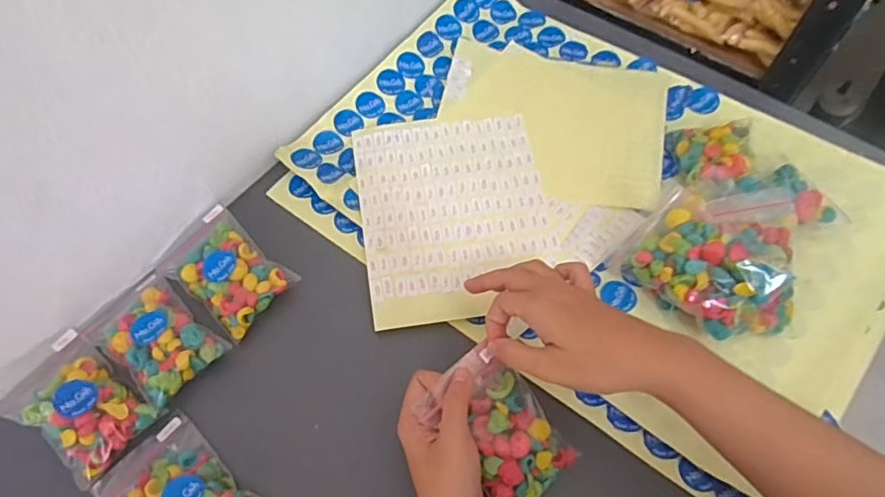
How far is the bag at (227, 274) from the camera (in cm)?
47.1
